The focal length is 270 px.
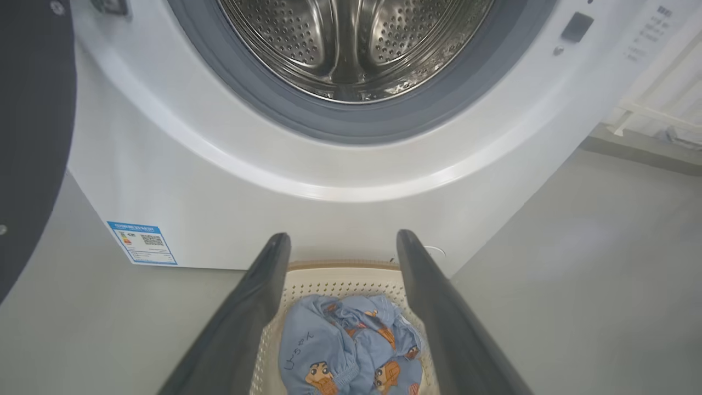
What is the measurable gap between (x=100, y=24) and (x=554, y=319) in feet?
2.64

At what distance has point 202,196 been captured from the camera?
31.9 centimetres

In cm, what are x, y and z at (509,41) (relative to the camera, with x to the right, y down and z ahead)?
(14.4, -13.2, 23.6)

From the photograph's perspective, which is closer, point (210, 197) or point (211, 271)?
point (210, 197)

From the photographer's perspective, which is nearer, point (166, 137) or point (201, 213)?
point (166, 137)

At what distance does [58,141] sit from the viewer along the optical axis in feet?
0.56

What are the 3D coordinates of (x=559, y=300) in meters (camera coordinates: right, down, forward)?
(0.462, 0.243, 0.575)

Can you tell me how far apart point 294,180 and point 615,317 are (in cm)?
76.8

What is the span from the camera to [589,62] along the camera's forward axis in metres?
0.24

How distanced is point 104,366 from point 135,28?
42.1cm

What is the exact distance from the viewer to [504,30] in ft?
0.78

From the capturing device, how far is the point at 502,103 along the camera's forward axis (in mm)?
279

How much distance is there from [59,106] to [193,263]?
31.9 centimetres

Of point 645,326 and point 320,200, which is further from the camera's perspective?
point 645,326

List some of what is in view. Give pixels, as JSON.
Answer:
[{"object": "door", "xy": [33, 137]}]

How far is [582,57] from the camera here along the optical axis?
24.4 centimetres

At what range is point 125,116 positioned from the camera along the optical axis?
0.24 meters

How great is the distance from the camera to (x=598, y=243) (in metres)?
0.74
